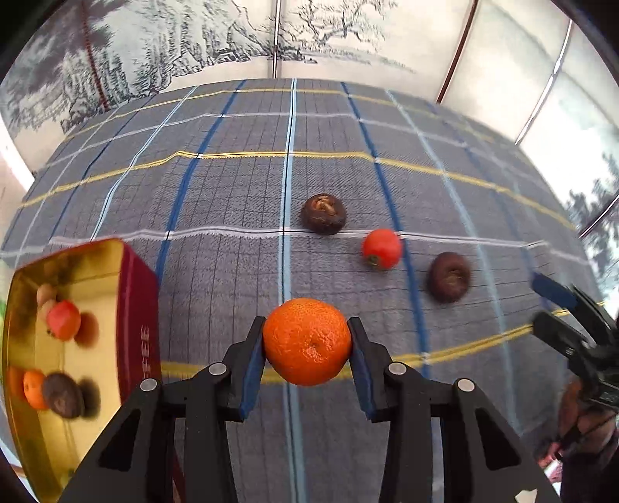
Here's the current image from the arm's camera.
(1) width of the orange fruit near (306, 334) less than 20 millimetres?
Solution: no
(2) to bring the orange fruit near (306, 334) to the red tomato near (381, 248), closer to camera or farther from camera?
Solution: farther
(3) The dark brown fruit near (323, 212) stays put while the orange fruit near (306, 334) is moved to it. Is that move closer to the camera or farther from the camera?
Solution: farther
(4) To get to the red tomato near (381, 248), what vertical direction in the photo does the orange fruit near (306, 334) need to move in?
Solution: up
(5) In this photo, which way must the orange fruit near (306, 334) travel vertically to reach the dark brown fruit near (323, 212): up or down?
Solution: up
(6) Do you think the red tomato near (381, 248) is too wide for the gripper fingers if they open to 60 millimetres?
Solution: no
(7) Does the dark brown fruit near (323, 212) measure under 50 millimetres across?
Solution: yes
